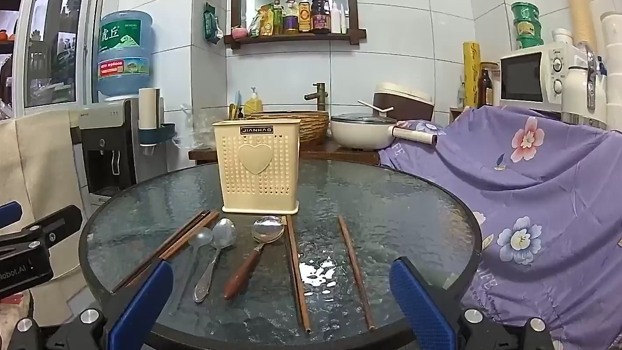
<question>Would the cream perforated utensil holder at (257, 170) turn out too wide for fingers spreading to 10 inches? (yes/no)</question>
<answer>No</answer>
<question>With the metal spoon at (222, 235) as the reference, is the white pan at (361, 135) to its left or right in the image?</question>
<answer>Right</answer>
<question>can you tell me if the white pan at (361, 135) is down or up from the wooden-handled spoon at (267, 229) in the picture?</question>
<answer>Up</answer>
